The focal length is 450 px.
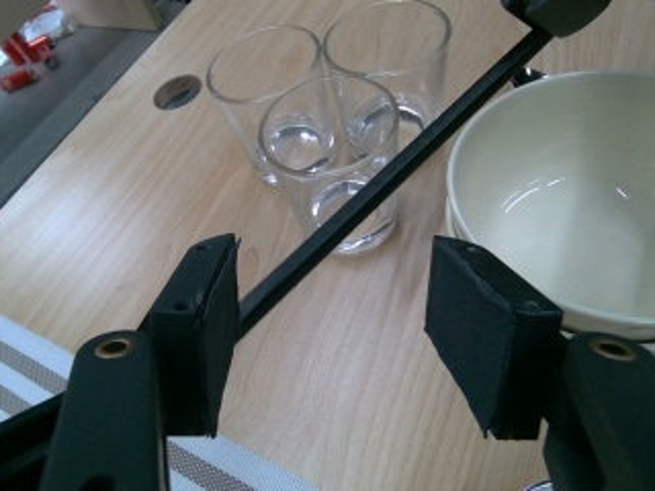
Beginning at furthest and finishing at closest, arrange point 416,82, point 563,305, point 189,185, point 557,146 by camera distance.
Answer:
1. point 189,185
2. point 416,82
3. point 557,146
4. point 563,305

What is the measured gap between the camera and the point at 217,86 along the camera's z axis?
27.5 cm

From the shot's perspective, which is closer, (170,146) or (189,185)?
(189,185)

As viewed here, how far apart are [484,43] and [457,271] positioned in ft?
1.121

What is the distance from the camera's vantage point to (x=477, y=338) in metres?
0.082

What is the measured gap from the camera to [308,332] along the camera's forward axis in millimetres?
260

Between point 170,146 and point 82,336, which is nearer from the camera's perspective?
point 82,336

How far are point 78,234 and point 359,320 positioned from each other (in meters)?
0.234

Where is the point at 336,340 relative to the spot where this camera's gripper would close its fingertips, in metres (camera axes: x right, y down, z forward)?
(0.004, 0.047, 0.140)

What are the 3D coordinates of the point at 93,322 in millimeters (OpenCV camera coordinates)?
(-159, 52, 289)

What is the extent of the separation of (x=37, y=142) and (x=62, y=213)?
1.531 meters

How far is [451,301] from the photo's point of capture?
0.092 meters

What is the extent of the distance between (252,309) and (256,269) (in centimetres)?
19.3

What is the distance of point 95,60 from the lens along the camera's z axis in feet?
5.941

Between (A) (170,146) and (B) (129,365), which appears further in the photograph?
(A) (170,146)

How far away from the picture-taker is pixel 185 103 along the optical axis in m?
0.403

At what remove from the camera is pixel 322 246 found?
0.119 m

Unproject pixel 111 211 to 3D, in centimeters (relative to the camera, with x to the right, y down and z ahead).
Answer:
(-17.3, -2.7, 34.3)

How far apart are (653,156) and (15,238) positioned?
0.430 meters

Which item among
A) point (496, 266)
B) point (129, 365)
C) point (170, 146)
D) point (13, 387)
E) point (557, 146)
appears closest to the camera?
point (129, 365)

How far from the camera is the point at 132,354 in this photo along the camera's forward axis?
0.212 ft

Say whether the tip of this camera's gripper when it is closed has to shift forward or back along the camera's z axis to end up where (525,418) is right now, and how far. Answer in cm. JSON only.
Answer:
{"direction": "back", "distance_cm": 3.8}

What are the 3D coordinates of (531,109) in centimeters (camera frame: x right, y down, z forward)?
(9.4, -6.4, 21.4)

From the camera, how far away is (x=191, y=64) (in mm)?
435

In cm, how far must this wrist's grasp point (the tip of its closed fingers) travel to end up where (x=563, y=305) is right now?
8.9

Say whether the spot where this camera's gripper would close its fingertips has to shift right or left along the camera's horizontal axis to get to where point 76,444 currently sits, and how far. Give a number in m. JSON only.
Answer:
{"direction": "left", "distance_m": 0.030}
